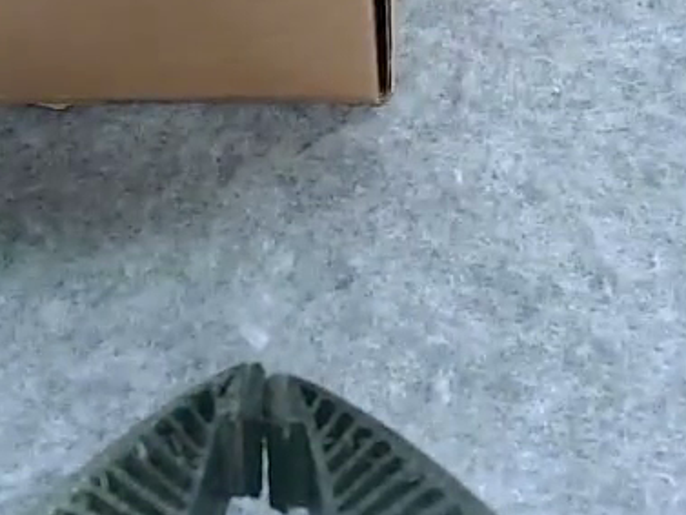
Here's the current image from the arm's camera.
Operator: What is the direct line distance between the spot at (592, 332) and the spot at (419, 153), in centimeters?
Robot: about 5.4 cm
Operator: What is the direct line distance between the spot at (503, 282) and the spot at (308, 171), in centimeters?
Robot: about 5.0 cm
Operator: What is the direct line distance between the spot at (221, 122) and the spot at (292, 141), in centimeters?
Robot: about 1.8 cm
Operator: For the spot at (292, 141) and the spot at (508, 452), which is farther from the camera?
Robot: the spot at (292, 141)
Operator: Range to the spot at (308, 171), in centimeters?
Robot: about 18.6 cm
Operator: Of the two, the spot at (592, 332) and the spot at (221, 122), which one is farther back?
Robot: the spot at (221, 122)
